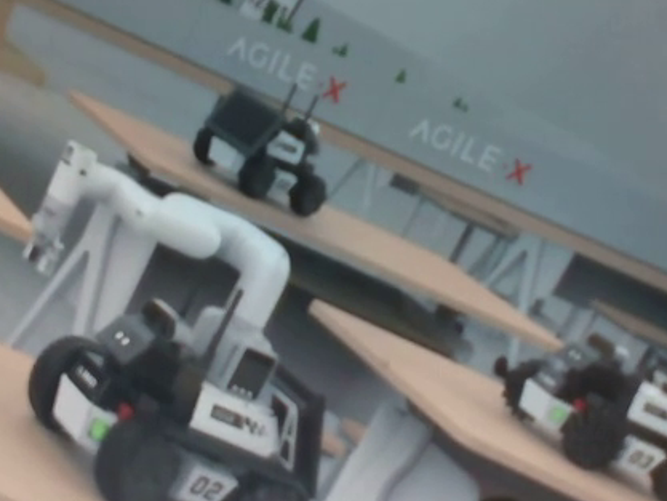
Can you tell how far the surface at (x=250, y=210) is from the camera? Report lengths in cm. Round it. 18 cm.
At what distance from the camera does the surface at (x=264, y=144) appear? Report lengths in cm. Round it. 18 cm.
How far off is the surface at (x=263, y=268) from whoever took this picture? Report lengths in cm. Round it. 17 cm.
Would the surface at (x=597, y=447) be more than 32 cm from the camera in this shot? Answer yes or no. No.
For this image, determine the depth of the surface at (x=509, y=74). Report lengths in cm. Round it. 17 cm.
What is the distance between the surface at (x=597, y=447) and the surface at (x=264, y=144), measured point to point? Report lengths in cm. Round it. 8 cm.
